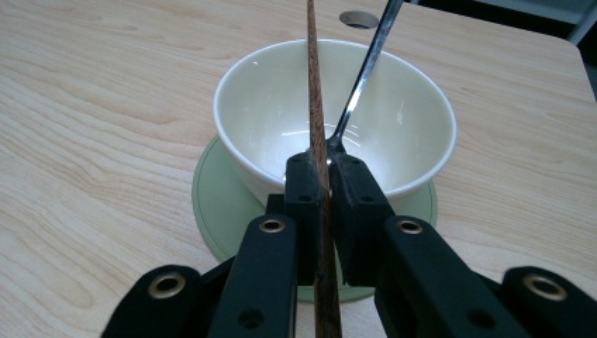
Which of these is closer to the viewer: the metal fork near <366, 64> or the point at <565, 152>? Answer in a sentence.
Of the point at <565, 152> and the metal fork near <366, 64>, the one nearer the lens is the metal fork near <366, 64>.
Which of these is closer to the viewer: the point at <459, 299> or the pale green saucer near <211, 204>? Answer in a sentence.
Of the pale green saucer near <211, 204> and the point at <459, 299>, the one nearer the lens is the point at <459, 299>.
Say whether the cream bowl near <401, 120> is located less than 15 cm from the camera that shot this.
no
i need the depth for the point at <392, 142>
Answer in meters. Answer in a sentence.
Seen from the camera, the point at <392, 142> lies at a depth of 0.199 m.
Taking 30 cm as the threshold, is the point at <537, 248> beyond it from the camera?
no
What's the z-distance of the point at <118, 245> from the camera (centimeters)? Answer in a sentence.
The depth of the point at <118, 245> is 17.2 cm.
